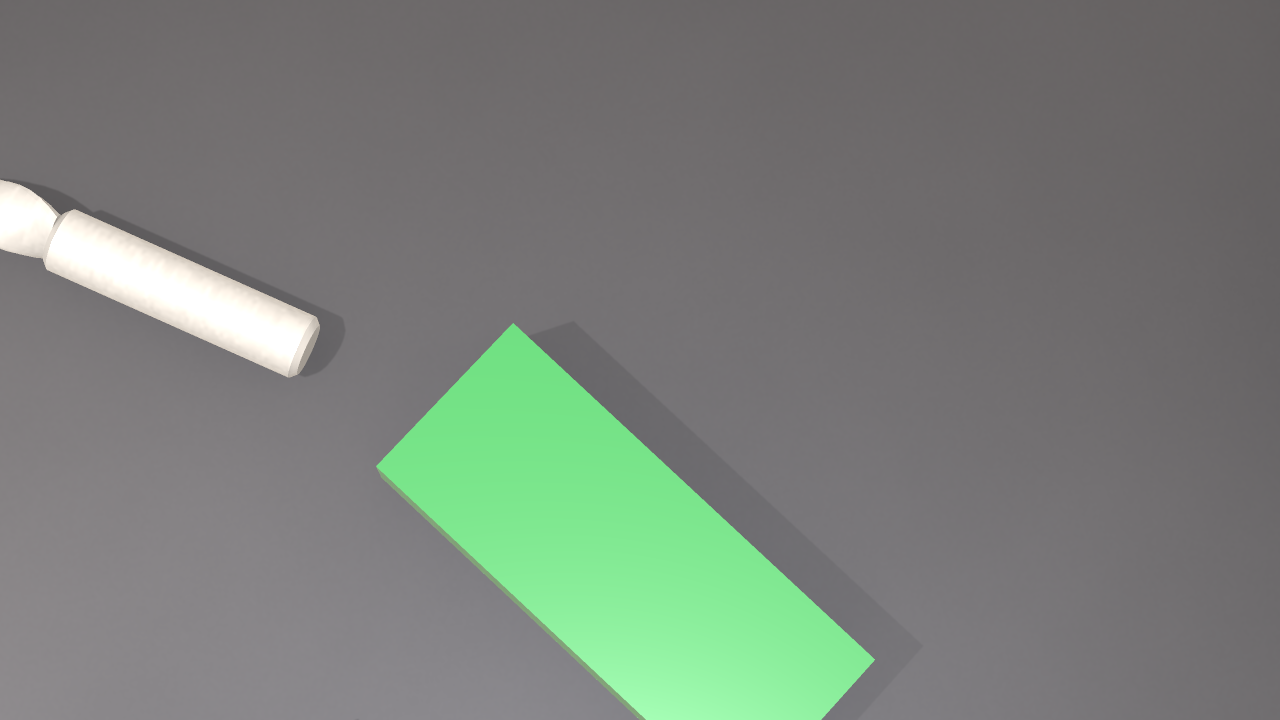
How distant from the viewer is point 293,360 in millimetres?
314

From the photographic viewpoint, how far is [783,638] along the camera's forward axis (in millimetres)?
305

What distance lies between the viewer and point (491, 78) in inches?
12.99

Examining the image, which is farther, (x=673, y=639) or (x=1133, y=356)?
(x=1133, y=356)

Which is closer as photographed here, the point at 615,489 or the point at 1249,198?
the point at 615,489

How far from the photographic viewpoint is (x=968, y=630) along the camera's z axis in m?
0.32

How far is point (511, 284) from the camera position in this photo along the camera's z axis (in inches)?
12.83

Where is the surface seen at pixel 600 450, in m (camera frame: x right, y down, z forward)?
(-0.005, 0.012, 0.307)

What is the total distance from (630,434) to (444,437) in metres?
0.02

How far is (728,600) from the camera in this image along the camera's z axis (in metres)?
0.31

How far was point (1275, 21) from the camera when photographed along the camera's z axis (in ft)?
1.11

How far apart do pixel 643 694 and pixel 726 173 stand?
0.07 metres

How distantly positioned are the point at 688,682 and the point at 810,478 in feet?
0.12

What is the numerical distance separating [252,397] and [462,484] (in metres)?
0.04

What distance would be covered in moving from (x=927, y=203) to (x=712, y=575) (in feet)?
0.21

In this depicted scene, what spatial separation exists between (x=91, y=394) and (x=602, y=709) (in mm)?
82

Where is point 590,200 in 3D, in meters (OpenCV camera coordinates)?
(-0.007, -0.022, 0.328)

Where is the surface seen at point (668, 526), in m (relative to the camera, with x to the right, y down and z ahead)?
(0.004, 0.022, 0.306)

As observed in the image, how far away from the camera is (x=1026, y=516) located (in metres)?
0.33

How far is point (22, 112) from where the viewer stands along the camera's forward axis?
0.33 m
